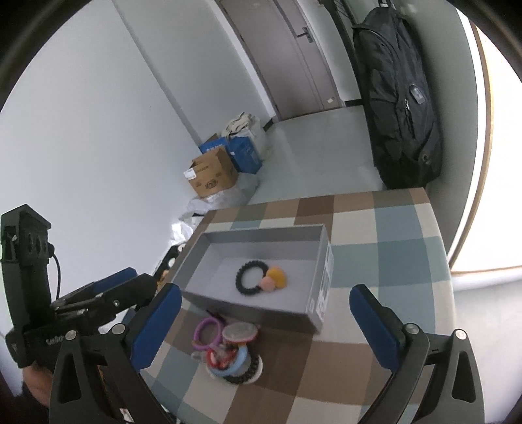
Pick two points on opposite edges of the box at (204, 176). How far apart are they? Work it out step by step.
True size ~ 29.3 cm
Opposite edges: (190, 185), (231, 162)
Apparent size = sqrt((231 - 190)**2 + (185 - 162)**2) = 47 px
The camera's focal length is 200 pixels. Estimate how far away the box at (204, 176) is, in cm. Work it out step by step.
Distance = focal length * true size / apparent size = 200 * 29.3 / 47 = 124.7 cm
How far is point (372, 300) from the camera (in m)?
0.083
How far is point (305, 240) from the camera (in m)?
0.225
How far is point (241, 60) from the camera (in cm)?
177.0
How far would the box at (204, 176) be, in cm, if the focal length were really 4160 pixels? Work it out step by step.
Distance = focal length * true size / apparent size = 4160 * 29.3 / 47 = 2593.4 cm
